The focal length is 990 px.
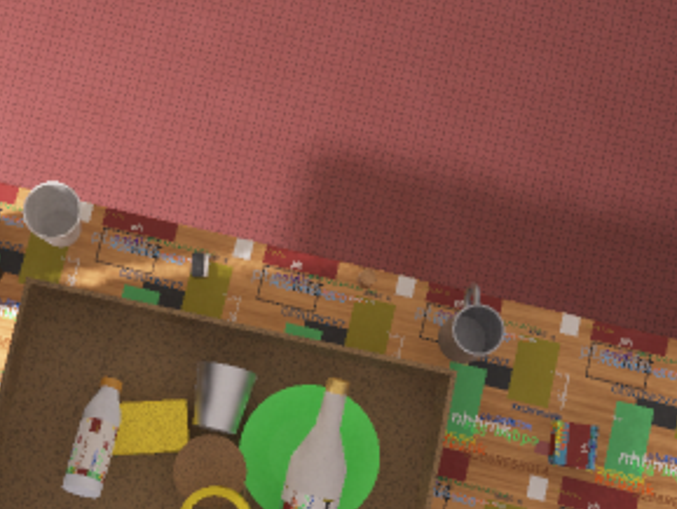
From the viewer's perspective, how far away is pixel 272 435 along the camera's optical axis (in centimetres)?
138.1

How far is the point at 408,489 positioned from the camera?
1.393 m

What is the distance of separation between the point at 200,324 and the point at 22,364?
26.2cm

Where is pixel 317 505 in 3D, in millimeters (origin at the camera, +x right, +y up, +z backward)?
(-24, -323, -1266)

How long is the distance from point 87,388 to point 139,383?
0.242 ft

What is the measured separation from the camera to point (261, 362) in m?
1.407

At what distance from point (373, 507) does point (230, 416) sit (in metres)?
0.246

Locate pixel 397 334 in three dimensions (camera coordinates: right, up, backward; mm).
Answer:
(84, -115, -1446)

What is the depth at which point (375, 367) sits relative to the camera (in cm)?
142.7

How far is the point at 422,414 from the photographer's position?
4.661ft

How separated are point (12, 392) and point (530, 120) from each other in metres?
1.516

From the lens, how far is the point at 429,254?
7.716 ft

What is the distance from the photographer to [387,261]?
233.5 centimetres

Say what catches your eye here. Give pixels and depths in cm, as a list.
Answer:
- cup (55, 214): 141.5 cm
- bottle (308, 507): 126.5 cm

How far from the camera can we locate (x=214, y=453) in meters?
1.324
